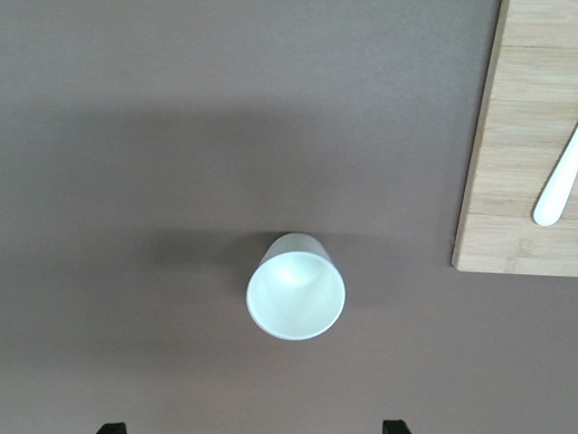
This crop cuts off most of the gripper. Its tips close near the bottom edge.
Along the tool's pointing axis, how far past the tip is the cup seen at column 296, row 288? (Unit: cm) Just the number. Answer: 25.5
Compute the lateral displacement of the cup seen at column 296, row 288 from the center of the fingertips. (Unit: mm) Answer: right 26
